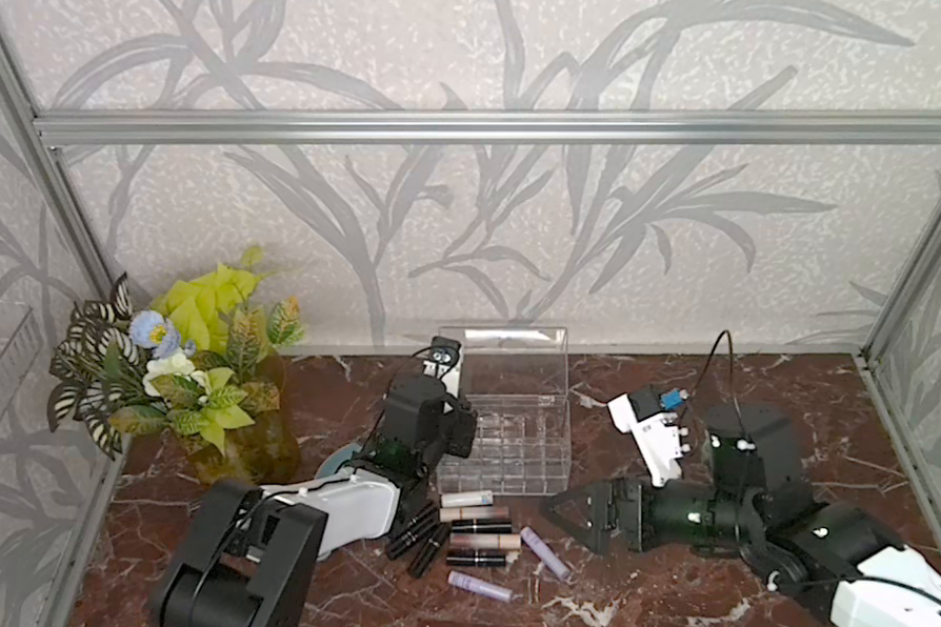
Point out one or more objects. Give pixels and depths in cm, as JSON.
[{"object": "artificial plant in vase", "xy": [194, 368], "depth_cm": 89.2}]
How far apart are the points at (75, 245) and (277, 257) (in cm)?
27.1
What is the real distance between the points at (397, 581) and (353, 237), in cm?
49.2
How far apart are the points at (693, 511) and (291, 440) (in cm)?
61.6
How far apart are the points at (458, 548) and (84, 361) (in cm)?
49.7
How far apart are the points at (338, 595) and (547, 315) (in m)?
0.547
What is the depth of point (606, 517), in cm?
65.9
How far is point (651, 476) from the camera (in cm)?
68.2
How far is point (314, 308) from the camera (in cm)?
121.7
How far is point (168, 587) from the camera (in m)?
0.565
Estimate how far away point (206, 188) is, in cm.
105.0
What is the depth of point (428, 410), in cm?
80.8
